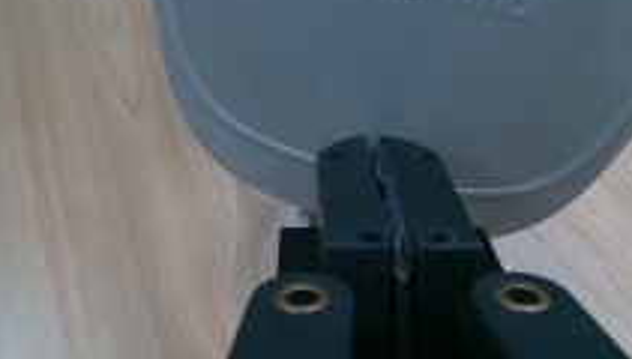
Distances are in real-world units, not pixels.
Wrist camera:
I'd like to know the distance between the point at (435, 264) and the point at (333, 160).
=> 3.3 cm
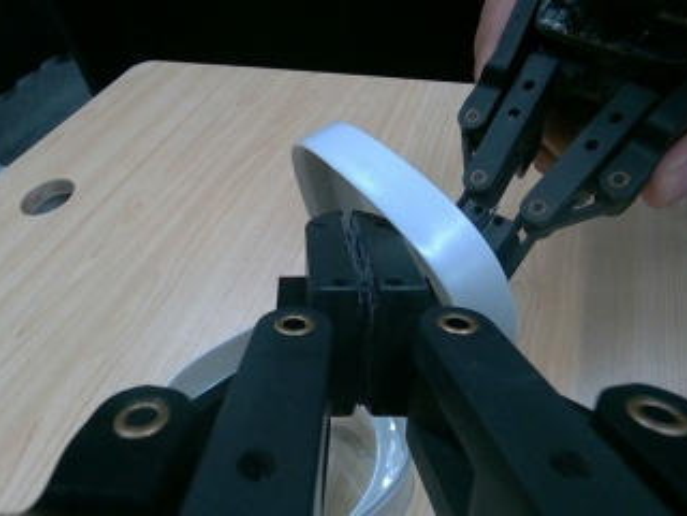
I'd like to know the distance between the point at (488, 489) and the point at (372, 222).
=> 6.9 cm
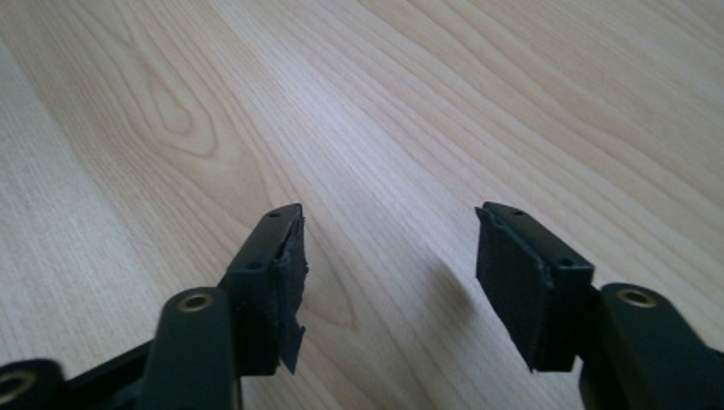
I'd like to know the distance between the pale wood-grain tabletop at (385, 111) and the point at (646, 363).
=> 11.2 cm
